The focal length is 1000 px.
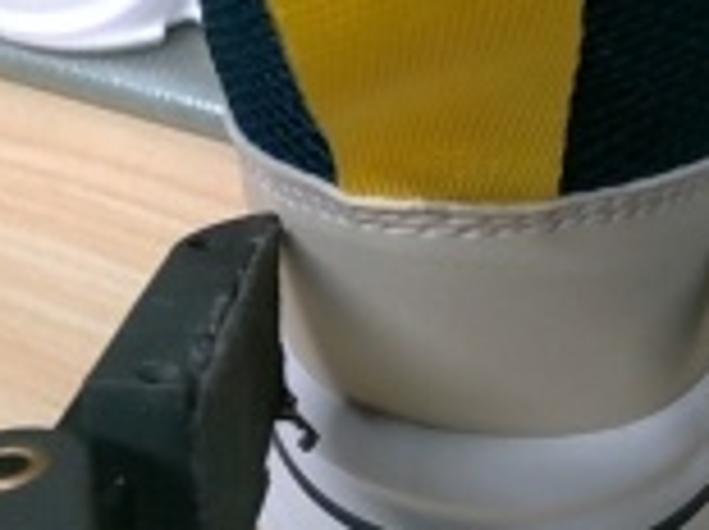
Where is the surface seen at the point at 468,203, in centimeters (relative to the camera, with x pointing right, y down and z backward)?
(1.0, -0.5, -8.6)

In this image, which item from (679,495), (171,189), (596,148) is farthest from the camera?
(171,189)

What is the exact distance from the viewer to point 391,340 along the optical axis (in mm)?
100

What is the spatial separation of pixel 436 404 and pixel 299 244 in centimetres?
2.5

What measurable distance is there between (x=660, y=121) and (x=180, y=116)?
14.5cm

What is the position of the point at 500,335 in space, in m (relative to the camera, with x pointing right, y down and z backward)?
(0.015, 0.007, -0.098)

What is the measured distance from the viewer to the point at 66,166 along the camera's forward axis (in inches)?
8.63

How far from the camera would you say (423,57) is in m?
0.076

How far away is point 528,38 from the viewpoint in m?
0.075

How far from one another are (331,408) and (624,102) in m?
0.053

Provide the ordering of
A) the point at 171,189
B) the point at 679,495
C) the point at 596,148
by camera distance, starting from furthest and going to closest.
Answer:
the point at 171,189 → the point at 679,495 → the point at 596,148

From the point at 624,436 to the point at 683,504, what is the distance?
0.016 metres

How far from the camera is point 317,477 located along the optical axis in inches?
4.80

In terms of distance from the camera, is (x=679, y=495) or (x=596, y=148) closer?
(x=596, y=148)

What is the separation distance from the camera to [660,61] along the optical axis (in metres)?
0.079

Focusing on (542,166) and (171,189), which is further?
(171,189)

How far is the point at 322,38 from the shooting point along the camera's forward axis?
76 millimetres

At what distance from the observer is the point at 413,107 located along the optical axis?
8.0 centimetres

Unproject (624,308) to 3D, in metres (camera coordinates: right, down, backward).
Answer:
(0.026, 0.004, -0.094)

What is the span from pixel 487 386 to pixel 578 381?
0.052ft

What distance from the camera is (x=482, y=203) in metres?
0.087

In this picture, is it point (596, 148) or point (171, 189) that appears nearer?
point (596, 148)
